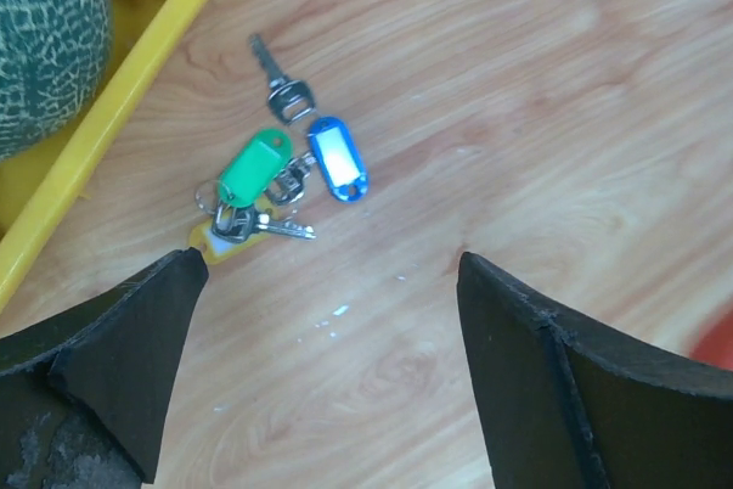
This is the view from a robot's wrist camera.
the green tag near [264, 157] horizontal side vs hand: left
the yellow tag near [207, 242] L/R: left
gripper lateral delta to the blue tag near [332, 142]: 0.1 inches to the right
